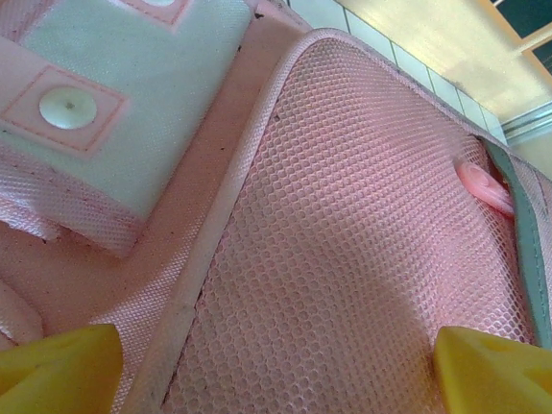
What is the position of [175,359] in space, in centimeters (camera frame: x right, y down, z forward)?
(-1.9, 2.8, 7.0)

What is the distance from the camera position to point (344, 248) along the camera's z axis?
0.318 feet

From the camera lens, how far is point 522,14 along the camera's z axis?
1.664 feet

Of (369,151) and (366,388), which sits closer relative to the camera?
(366,388)

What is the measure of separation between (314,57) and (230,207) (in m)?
0.063

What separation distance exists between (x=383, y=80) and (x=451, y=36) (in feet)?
1.565

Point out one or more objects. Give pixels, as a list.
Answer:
- pink mesh back panel [349,263]

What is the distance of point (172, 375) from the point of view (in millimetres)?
69

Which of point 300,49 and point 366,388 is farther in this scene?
point 300,49

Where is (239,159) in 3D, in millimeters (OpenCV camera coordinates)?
(-9, -12, 95)

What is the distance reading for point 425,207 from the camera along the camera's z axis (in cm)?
11.7

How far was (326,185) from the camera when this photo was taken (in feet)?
0.337

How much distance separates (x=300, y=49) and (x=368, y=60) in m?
0.031

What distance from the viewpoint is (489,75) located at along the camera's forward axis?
62.6cm

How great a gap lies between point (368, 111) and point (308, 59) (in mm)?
25

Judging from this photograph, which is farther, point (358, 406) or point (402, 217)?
point (402, 217)

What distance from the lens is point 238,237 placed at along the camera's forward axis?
8.7 cm

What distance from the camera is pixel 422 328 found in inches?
3.83
